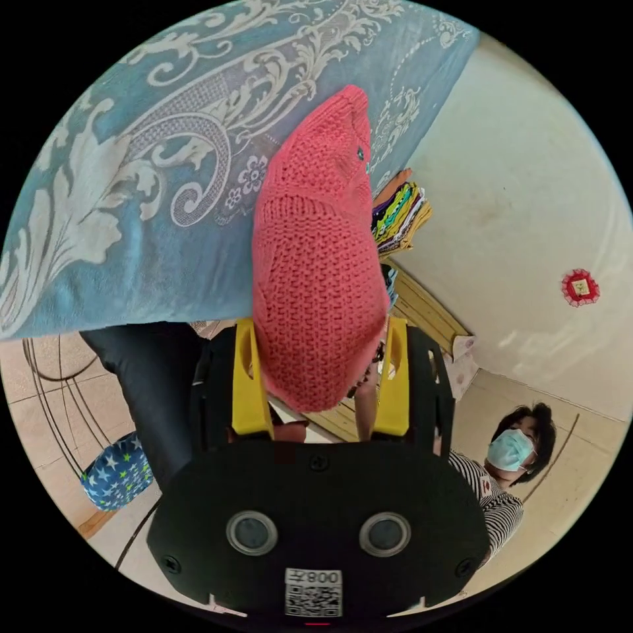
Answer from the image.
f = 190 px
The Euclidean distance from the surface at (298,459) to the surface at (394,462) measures 3.0 centimeters.
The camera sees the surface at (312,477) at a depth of 4.3 centimeters.
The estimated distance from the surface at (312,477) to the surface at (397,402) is 4.6 centimeters.
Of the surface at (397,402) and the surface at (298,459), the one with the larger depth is the surface at (397,402).
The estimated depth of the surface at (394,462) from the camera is 4.5 centimeters.
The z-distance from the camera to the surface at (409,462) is 4.5 centimeters.
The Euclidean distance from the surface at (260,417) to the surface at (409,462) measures 5.7 centimeters.
